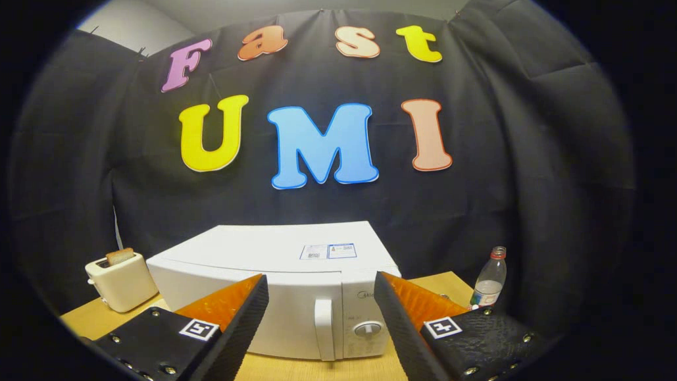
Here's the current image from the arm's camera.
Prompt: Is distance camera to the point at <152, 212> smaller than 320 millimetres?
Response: no

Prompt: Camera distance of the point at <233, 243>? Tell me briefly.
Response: Depth: 344 millimetres.

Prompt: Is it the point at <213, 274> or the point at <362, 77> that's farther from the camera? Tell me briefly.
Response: The point at <362, 77> is further away.

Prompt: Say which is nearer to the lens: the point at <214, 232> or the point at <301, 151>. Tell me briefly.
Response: The closer one is the point at <214, 232>.

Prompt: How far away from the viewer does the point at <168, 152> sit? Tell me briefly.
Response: The depth is 635 millimetres.

